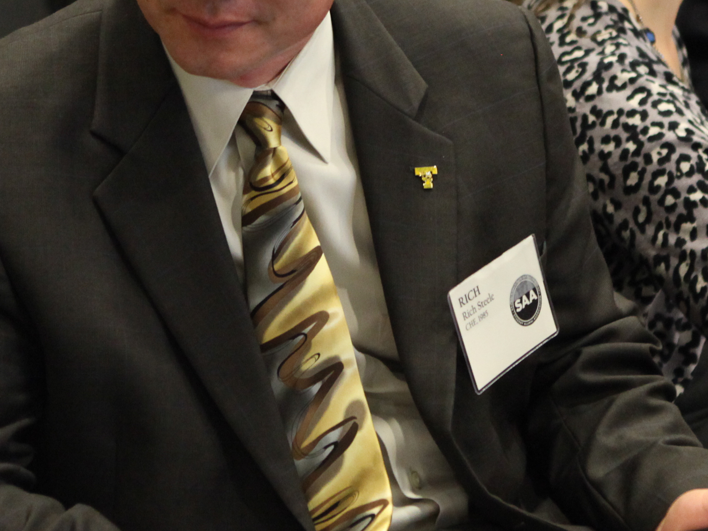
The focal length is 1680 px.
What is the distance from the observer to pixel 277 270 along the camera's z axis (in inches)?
57.8

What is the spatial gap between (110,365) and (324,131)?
0.30 meters

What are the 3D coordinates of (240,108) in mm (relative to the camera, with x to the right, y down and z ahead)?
(-100, -139, 1480)

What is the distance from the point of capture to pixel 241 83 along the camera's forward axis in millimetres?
1482

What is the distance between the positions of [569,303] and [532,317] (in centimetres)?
7

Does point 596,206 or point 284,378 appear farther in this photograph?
point 596,206

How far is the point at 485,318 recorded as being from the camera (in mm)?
1528

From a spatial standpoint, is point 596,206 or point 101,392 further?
point 596,206

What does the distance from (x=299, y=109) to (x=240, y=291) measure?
19cm

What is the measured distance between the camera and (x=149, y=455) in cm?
143

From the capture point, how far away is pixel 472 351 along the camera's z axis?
1512 mm

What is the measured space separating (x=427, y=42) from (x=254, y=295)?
0.31 m

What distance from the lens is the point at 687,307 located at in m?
1.71

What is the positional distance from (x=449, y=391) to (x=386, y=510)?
118 mm

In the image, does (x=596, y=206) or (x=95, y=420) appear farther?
(x=596, y=206)

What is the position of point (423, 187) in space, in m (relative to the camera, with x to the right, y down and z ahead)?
(0.06, -0.07, 1.52)

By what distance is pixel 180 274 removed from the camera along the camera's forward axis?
1.42 metres

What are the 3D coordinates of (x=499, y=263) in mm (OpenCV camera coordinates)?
(133, -3, 1545)

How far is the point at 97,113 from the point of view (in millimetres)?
1438

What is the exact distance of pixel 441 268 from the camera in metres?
1.51

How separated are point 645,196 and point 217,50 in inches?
20.1
